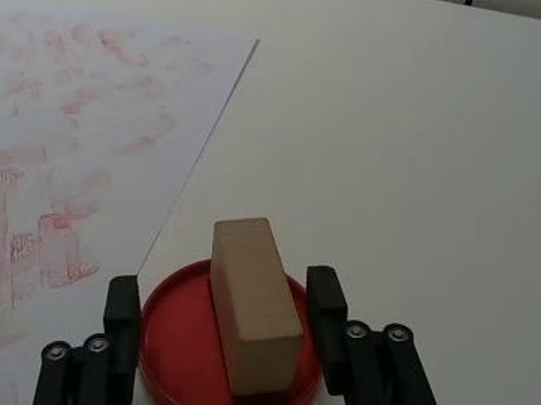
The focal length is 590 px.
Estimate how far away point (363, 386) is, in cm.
13.3
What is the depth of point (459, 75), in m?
0.35
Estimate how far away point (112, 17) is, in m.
0.39
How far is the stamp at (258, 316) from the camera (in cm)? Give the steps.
Real span ≈ 5.3 cm
Edge pixels: (240, 218), (272, 392)
Span in the image = √((272 - 240)² + (392 - 218)²) = 177 px
Distance from the camera = focal length × real span / span in the image = 590 × 5.3 / 177 = 17.7 cm
